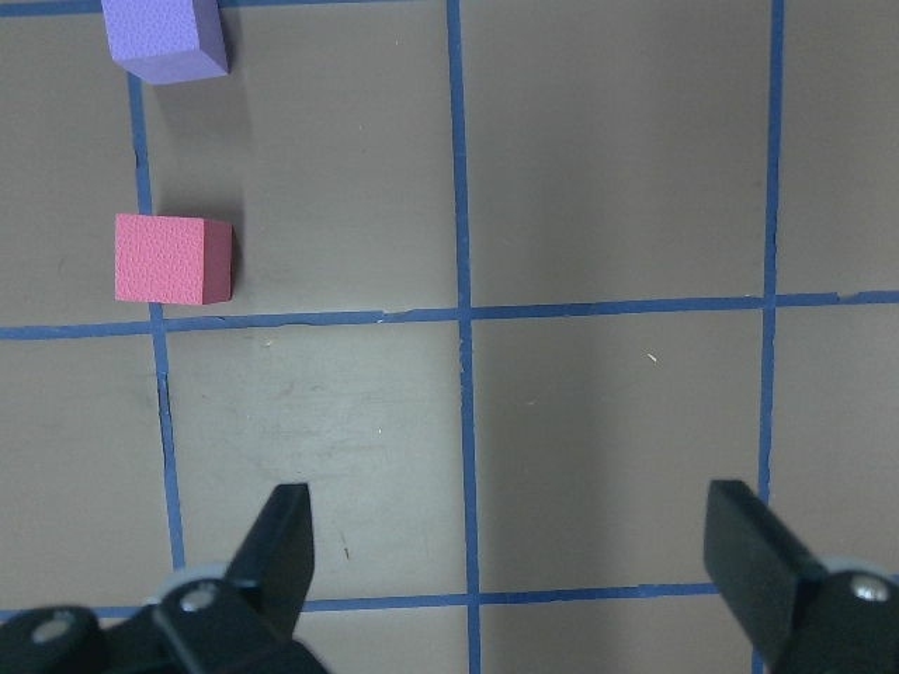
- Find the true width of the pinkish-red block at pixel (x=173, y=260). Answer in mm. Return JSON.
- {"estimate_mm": 79}
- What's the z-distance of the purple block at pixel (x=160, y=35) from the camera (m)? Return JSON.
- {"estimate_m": 0.425}
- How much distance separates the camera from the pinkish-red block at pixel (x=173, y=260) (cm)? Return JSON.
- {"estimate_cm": 44.8}
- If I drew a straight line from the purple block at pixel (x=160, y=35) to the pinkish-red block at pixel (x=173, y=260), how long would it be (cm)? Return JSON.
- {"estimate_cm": 14.6}
